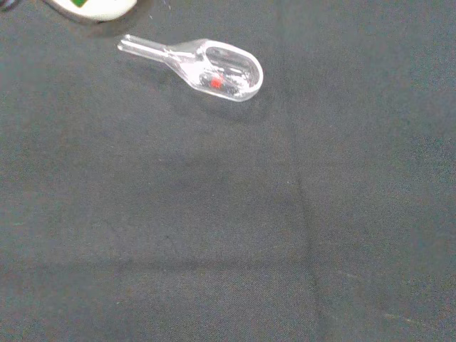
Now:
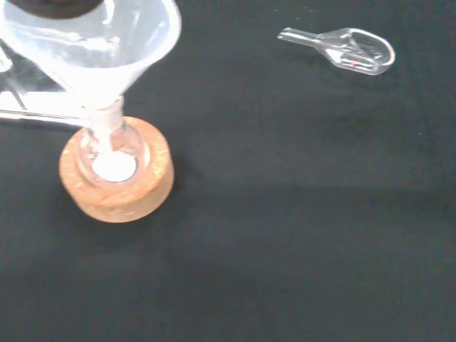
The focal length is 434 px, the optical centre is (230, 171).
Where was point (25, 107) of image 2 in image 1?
out of view
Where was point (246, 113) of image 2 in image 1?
[64, 157]
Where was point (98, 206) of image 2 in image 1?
out of view
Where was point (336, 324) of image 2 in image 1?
out of view
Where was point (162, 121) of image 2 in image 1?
out of view
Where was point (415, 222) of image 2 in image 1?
[270, 309]
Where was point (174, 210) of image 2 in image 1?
out of view
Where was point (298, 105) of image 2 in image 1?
[138, 143]
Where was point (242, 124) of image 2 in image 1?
[56, 173]
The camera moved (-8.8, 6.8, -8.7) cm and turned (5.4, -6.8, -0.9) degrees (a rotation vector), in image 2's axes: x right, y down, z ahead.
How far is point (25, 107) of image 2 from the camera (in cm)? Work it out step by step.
In image 1: out of view, so can't triangulate
Depth by eye ≈ 38.0 cm
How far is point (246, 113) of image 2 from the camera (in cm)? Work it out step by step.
In image 1: (64, 157)
Lens distortion: small
Without the rotation = (64, 157) rotated by (-5.4, 6.8, 0.9) degrees = (121, 196)
Disparity in x = 121 − 246 = -125 px
Pixels from centre = 121 − 230 = -109 px
Depth = (focal length × move right − pixels from centre × move ahead) / disparity = (434 × (-8.8) − (-109) × (-8.7)) / (-125) = (-3819.2 − 948.3) / (-125) = -4767.5 / (-125) = 38.1 cm
